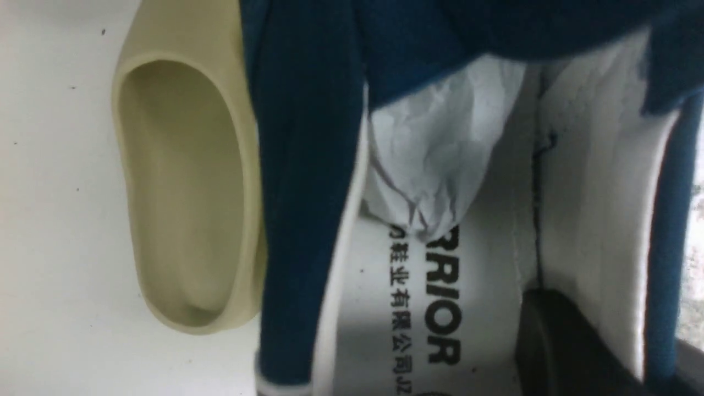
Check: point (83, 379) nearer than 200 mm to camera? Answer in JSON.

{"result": false}

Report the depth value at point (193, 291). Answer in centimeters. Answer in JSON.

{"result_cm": 32.4}

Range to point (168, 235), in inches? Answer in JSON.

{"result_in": 12.8}

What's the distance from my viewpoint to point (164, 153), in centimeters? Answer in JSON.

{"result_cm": 31.9}

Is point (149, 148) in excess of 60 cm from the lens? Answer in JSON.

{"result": false}

